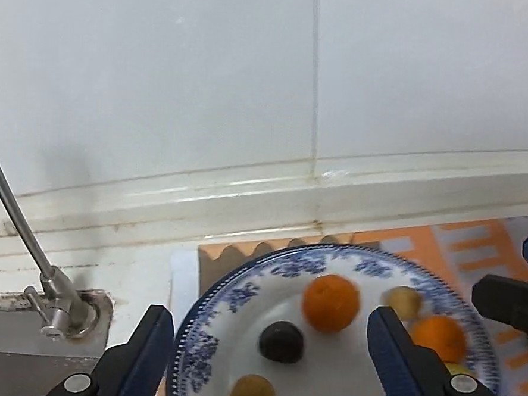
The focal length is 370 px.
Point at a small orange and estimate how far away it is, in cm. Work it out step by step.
Location: (332, 301)
Edge pixels: (310, 323), (351, 282)
Span in pixels = √((351 − 310)² + (323 − 282)²) = 58 px
True span ≈ 3.9 cm
Distance from the camera = focal length × true span ÷ span in pixels = 370 × 3.9 ÷ 58 = 24.9 cm
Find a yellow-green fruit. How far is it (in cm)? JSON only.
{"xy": [252, 392], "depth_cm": 19.3}
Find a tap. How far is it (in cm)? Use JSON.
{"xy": [64, 312], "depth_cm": 24.3}
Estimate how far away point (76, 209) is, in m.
0.31
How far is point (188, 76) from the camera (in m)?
0.26
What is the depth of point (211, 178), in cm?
31.4
